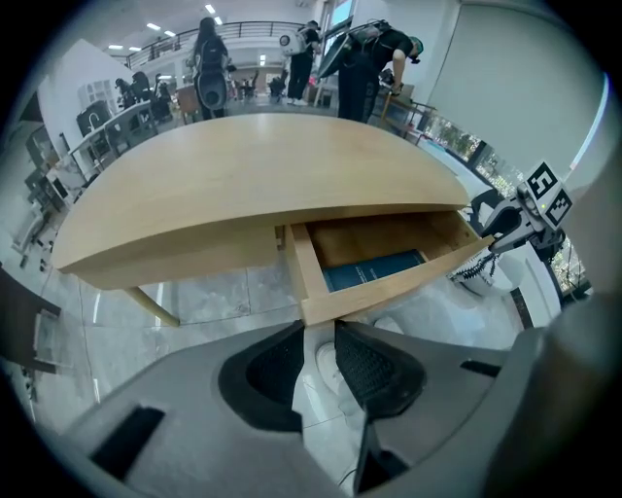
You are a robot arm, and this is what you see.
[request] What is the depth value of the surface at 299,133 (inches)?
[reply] 8.9
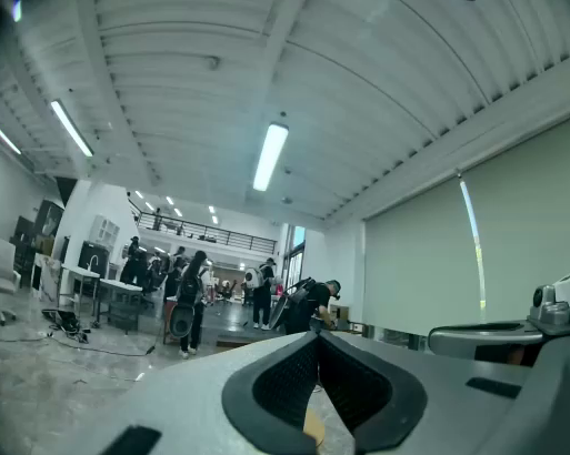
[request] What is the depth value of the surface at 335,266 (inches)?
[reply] 120.4
